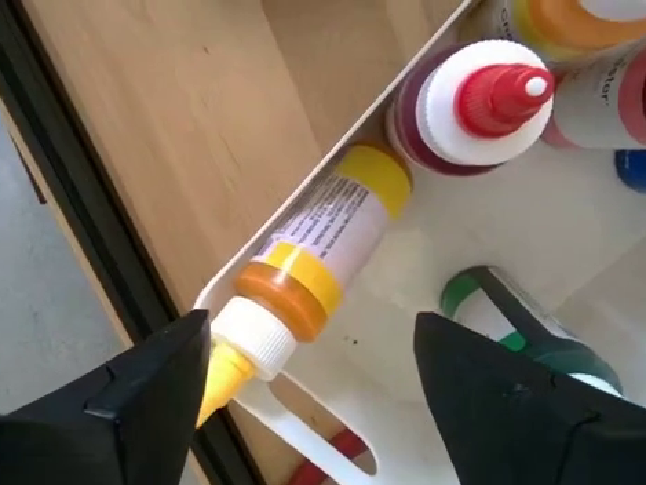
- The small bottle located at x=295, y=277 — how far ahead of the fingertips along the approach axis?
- 0.03 meters.
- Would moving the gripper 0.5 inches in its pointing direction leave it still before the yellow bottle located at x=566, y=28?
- Yep.
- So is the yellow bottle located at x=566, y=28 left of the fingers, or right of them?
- Right.
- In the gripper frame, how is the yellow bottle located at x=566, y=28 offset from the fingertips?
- 0.06 meters right, then 0.07 meters up, then 0.03 meters forward.
